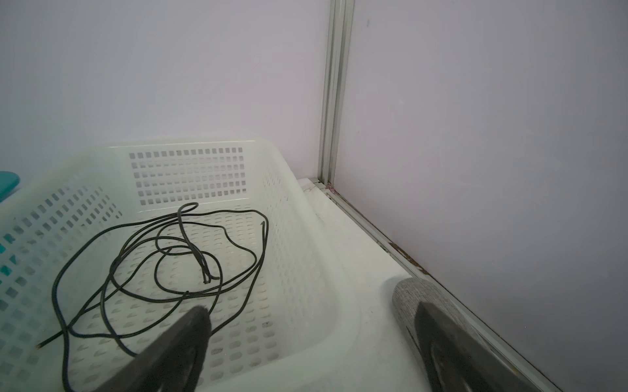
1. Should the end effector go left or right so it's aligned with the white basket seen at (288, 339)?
left
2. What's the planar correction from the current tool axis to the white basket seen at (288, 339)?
left 1.8cm and down 12.5cm
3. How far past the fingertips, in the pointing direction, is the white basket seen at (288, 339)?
6.5cm
